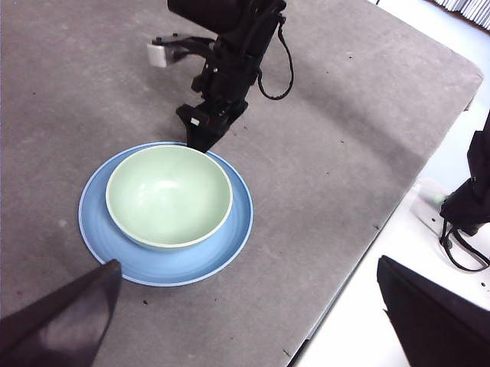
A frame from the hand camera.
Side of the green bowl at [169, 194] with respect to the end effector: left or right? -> Looks like left.
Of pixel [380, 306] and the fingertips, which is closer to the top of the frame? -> The fingertips are closer to the top edge than pixel [380, 306].
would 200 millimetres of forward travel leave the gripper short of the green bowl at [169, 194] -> yes
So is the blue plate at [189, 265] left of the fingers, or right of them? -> Left!
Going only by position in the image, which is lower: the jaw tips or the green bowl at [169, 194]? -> The jaw tips are lower in the image.
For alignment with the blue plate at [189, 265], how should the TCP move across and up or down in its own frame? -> Move the gripper 7.0 centimetres left and 15.3 centimetres down.
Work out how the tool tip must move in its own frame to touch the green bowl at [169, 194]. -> Using the gripper's own axes, the move from the fingertips to the green bowl at [169, 194] is 10.5 centimetres left, 9.8 centimetres down and 30.8 centimetres forward.
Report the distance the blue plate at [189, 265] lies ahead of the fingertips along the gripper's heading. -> About 23.1 centimetres, forward only.
